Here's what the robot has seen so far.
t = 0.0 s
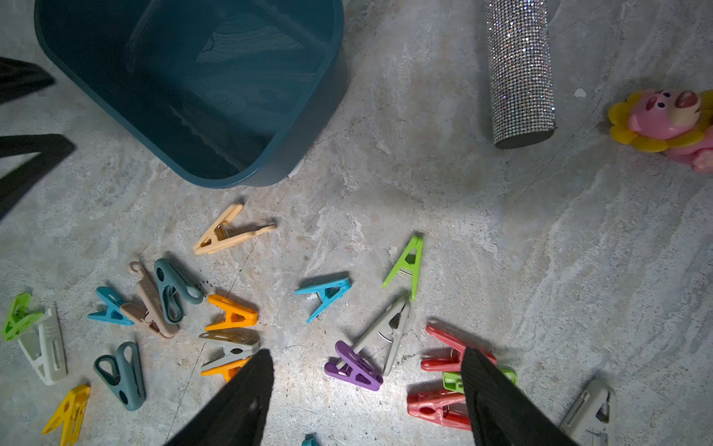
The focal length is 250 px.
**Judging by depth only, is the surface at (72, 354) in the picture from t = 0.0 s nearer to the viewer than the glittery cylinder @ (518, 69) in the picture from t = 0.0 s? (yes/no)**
No

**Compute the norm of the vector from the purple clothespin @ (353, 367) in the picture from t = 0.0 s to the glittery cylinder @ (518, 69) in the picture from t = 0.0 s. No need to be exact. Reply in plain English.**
roughly 242 millimeters

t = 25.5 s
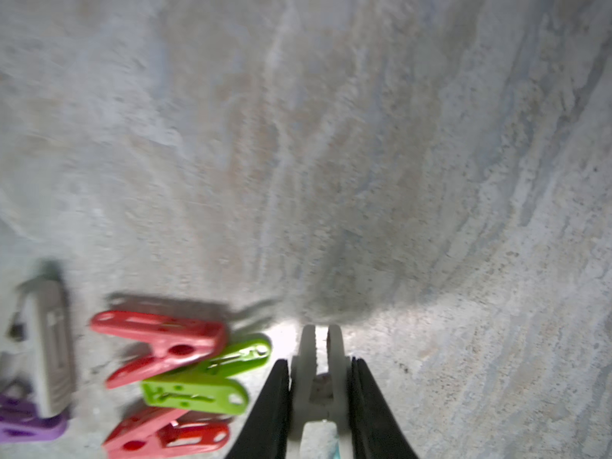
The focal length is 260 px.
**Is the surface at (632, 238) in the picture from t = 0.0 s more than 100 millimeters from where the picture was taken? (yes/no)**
Yes

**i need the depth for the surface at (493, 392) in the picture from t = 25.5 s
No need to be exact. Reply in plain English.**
About 127 millimeters from the camera.

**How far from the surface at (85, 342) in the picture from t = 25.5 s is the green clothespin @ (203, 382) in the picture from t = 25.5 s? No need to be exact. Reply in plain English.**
Roughly 68 millimeters.

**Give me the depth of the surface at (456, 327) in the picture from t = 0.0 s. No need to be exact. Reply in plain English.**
About 207 millimeters from the camera.

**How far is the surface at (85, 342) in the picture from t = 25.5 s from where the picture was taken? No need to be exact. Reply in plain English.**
I'd estimate 127 millimeters.

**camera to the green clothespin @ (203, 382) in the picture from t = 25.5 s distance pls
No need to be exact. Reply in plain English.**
It's 105 millimeters away.

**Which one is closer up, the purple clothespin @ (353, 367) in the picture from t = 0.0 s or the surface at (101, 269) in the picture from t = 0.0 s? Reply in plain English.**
The purple clothespin @ (353, 367) in the picture from t = 0.0 s sits closer.

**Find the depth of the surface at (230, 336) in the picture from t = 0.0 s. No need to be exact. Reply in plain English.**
228 millimeters.

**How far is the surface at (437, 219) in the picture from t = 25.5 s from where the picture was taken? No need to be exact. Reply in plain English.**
Looks like 113 millimeters.

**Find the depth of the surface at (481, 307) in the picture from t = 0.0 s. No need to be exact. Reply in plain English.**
Around 205 millimeters.

